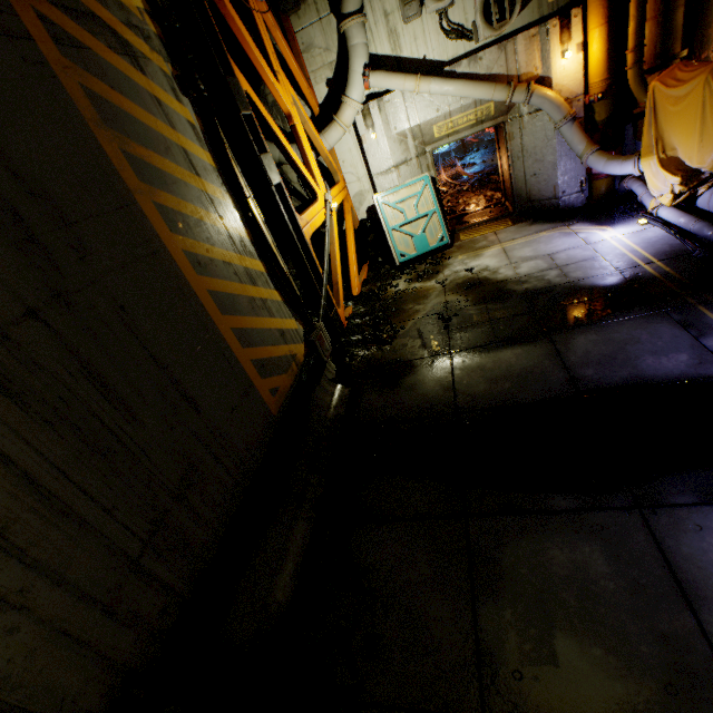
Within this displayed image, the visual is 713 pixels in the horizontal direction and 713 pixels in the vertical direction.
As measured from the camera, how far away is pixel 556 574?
2.98 meters

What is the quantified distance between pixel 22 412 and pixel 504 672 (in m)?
3.69

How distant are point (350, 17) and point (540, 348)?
26.8 feet

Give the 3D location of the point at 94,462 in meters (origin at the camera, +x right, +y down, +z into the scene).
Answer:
(-1.82, 0.74, 2.47)

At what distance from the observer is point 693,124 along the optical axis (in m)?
6.18

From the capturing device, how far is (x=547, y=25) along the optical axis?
758 centimetres

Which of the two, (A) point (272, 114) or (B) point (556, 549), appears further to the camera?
(A) point (272, 114)

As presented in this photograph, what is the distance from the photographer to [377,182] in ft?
32.3

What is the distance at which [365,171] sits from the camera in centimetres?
1011

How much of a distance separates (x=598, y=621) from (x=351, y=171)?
10.6 m

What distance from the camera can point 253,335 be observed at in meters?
4.53

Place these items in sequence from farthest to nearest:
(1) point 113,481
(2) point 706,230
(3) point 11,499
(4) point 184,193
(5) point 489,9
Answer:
1. (5) point 489,9
2. (2) point 706,230
3. (4) point 184,193
4. (1) point 113,481
5. (3) point 11,499

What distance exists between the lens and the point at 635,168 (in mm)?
7289

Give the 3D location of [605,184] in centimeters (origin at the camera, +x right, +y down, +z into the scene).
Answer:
(614, -425, 880)

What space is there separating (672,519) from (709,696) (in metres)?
1.19

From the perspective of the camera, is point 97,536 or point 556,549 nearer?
point 97,536

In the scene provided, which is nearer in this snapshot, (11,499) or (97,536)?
(11,499)

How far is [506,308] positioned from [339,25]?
738 cm

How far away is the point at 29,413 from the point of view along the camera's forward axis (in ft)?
7.16

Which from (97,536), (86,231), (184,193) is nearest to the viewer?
(97,536)

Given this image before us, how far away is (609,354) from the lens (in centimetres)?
476

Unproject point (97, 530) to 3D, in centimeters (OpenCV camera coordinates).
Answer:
(-175, 118, 241)

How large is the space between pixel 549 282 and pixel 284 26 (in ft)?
28.1
